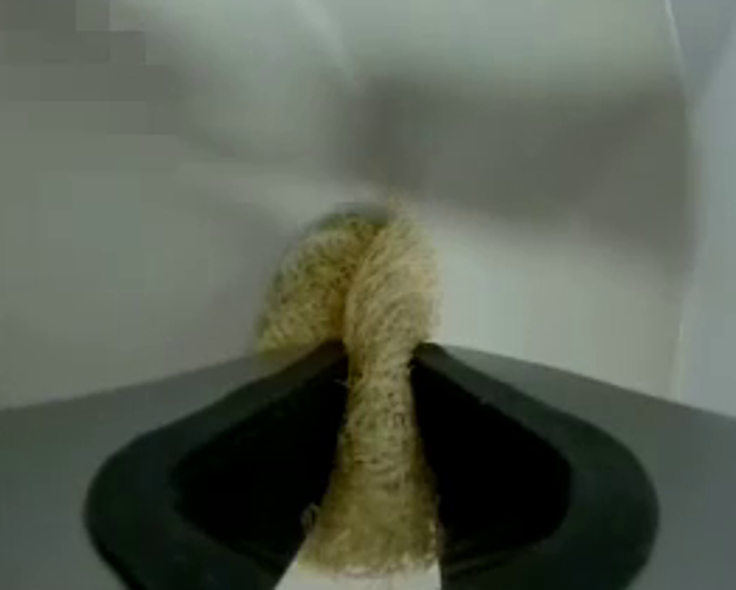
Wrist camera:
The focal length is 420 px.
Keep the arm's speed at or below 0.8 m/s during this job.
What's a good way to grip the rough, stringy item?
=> Firmly, without tearing the fibres.
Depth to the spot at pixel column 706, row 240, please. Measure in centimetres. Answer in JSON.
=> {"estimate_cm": 11.0}
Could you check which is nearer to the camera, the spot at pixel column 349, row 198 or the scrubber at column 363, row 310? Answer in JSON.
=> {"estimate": "scrubber at column 363, row 310"}
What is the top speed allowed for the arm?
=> The arm may move at up to 0.8 m/s.
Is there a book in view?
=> No, there is no book in view.
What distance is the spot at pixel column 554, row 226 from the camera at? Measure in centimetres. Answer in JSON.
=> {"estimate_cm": 13.1}
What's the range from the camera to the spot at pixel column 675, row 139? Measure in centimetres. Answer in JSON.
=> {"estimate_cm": 10.8}
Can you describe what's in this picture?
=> Two dark gripper fingers are around a twisted, beige, fibrous item in front of a pale, smooth surface.
